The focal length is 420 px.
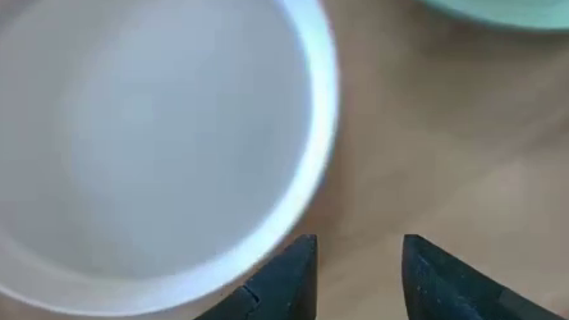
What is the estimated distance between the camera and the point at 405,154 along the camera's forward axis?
190 mm

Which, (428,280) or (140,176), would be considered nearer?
(428,280)

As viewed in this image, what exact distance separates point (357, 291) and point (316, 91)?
9.4 centimetres

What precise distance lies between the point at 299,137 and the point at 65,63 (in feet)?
0.381

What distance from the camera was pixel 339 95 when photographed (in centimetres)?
19.6

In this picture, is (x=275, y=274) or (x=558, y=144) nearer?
(x=275, y=274)

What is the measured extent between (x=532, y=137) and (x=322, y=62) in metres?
0.106

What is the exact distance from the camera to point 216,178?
19.6 cm

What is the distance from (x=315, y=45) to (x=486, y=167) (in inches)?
3.89

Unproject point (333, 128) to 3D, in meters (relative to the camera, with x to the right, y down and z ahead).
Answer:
(0.022, -0.014, 0.189)

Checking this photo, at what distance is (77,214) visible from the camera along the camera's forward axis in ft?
0.651

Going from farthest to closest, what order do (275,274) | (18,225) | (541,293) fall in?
(18,225) > (541,293) > (275,274)

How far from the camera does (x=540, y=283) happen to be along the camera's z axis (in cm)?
17.7

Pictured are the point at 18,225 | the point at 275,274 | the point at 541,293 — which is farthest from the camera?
the point at 18,225

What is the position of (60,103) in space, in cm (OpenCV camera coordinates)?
(-10.4, -2.6, 20.6)

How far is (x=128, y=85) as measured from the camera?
0.205 metres

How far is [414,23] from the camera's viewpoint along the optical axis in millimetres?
198

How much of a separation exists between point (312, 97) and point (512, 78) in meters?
0.097

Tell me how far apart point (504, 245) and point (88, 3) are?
0.228 meters

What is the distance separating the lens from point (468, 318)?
0.064m

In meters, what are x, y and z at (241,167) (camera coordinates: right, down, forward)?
(-0.020, 0.003, 0.196)

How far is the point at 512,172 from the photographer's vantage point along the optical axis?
0.607 ft
